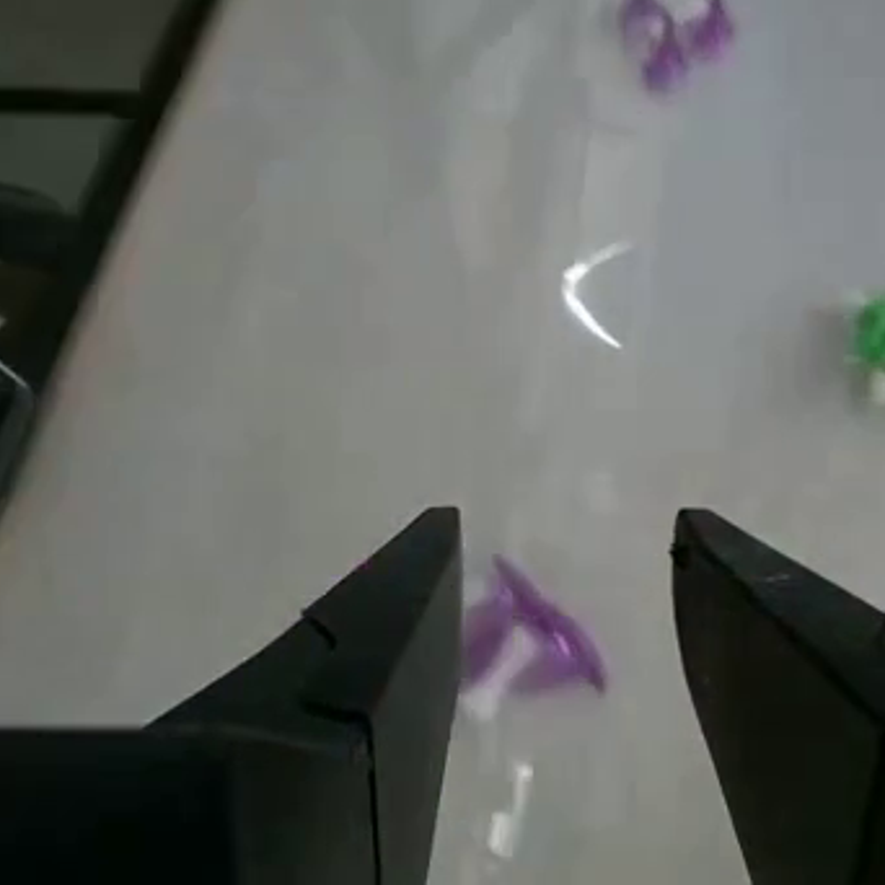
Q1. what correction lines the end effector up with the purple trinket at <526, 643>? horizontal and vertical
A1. left by 6mm, then down by 71mm

